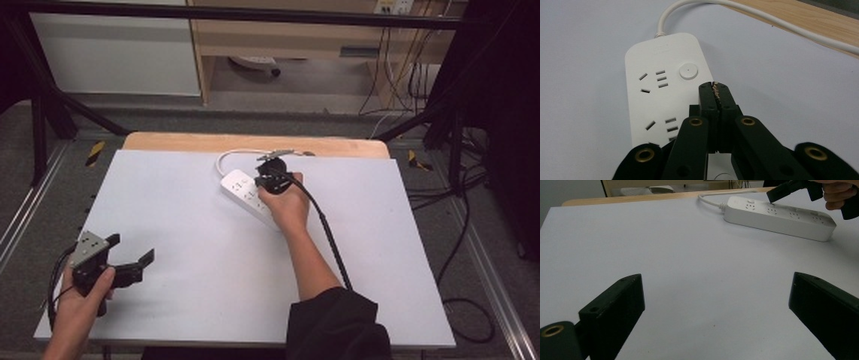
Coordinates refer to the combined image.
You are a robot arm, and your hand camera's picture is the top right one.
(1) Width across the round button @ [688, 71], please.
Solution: 15mm
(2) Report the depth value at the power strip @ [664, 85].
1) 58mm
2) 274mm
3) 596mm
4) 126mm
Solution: 4)
